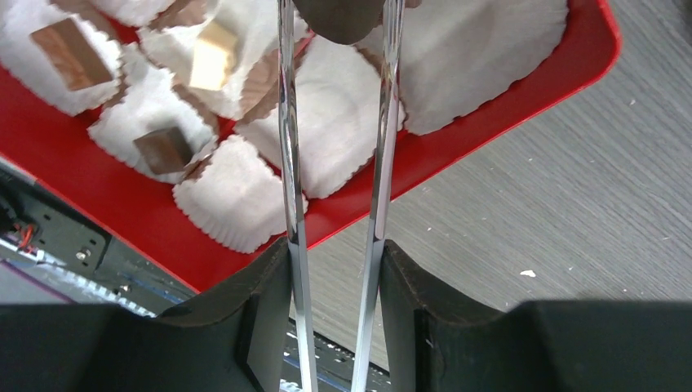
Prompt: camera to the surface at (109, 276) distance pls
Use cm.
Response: 34.5 cm.

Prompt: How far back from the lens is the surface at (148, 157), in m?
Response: 0.224 m from the camera.

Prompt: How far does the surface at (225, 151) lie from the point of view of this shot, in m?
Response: 0.216 m.

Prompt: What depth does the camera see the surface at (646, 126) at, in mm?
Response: Depth: 183 mm.

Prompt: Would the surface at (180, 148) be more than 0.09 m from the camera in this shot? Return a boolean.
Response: true

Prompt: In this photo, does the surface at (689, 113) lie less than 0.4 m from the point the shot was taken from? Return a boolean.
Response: true

